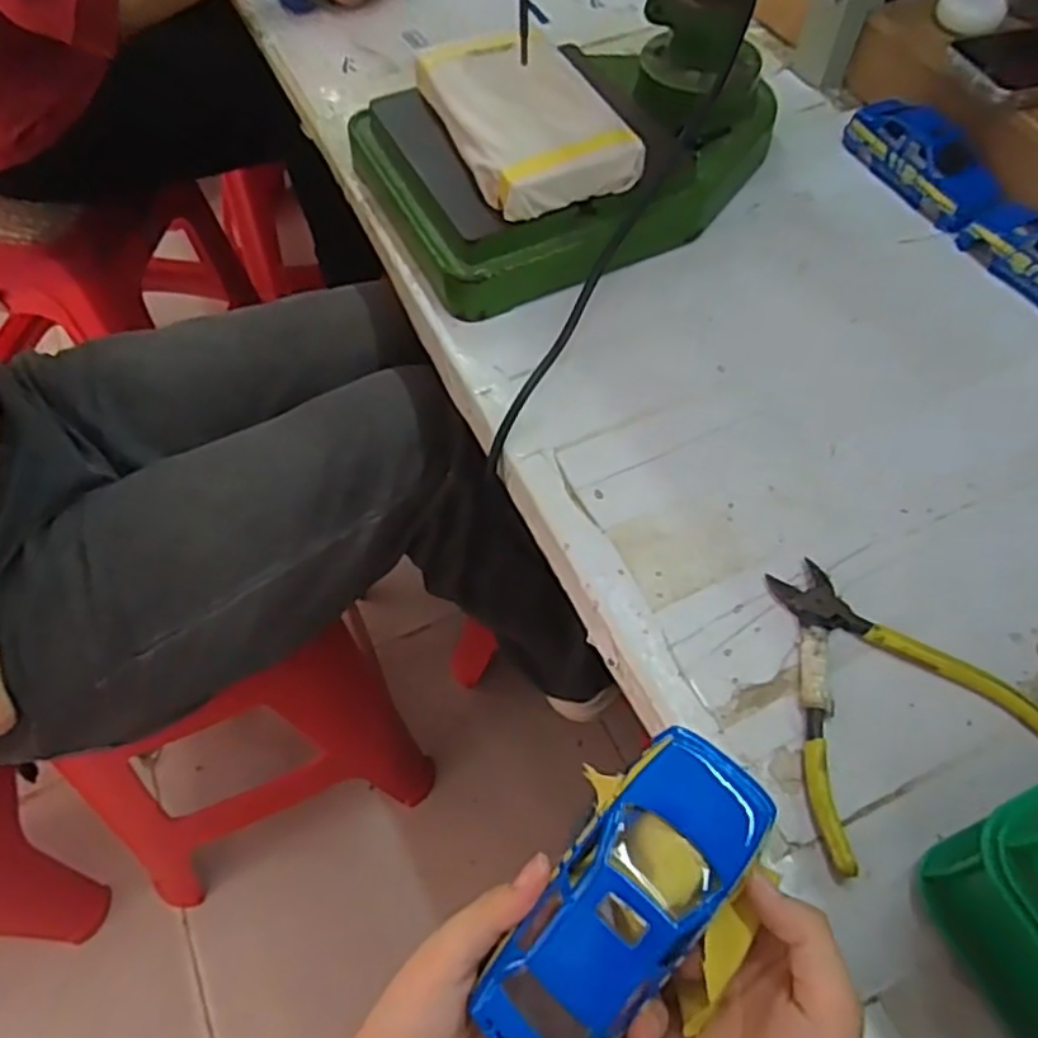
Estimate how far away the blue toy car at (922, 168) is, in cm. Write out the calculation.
Edges: (864, 106), (986, 211)
True size ≈ 12.1 cm
Apparent size = √((986 - 864)² + (211 - 106)²) = 161 px
Focal length ≈ 780 px
Distance = focal length × true size / apparent size = 780 × 12.1 / 161 = 58.6 cm
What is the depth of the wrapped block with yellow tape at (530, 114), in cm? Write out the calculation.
Edges: (481, 37), (580, 202)
True size ≈ 13.3 cm
Apparent size = √((580 - 481)² + (202 - 37)²) = 192 px
Distance = focal length × true size / apparent size = 780 × 13.3 / 192 = 54.0 cm
